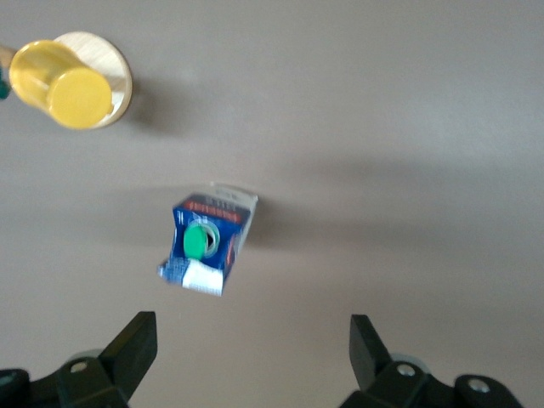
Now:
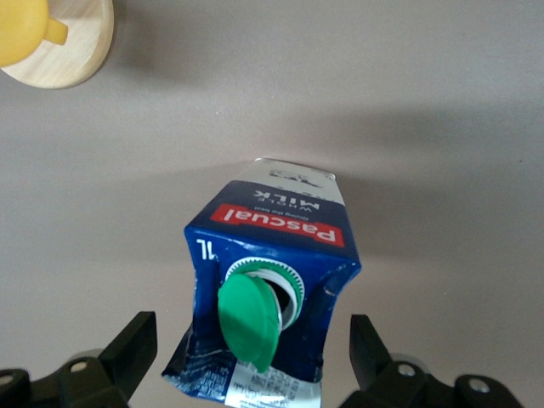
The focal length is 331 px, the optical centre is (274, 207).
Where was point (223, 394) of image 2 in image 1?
[182, 276]
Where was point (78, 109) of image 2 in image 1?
[100, 142]
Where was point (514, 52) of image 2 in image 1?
[358, 137]
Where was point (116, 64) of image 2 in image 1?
[129, 118]
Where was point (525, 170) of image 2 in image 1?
[368, 202]
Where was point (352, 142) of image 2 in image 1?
[270, 178]
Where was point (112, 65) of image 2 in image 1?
[126, 118]
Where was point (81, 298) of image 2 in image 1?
[79, 270]
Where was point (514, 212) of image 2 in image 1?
[363, 227]
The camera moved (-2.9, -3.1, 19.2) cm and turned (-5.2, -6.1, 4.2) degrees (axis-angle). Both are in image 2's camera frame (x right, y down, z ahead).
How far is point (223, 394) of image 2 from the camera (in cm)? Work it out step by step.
In image 1: (182, 276)
Lens distortion: small
Corrected for the turn = (182, 276) rotated by (5.2, 6.1, -4.2) degrees = (224, 249)
Parallax in y = 249 − 394 = -145 px
Pixels from centre = 249 − 207 = 42 px
Depth = (focal length × move down − pixels from centre × move ahead) ÷ parallax = (331 × (-3.1) − 42 × 19.2) ÷ (-145) = (-1026.1 − 806.4) ÷ (-145) = -1832.5 ÷ (-145) = 12.6 cm
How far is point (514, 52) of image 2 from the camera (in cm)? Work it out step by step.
In image 1: (358, 137)
Lens distortion: small
Corrected for the turn = (358, 137) rotated by (5.2, 6.1, -4.2) degrees = (392, 94)
Parallax in x = 392 − 514 = -122 px
Pixels from centre = 392 − 274 = 118 px
Depth = (focal length × move right − pixels from centre × move ahead) ÷ parallax = (331 × (-2.9) − 118 × 19.2) ÷ (-122) = (-959.9 − 2265.6) ÷ (-122) = -3225.5 ÷ (-122) = 26.4 cm
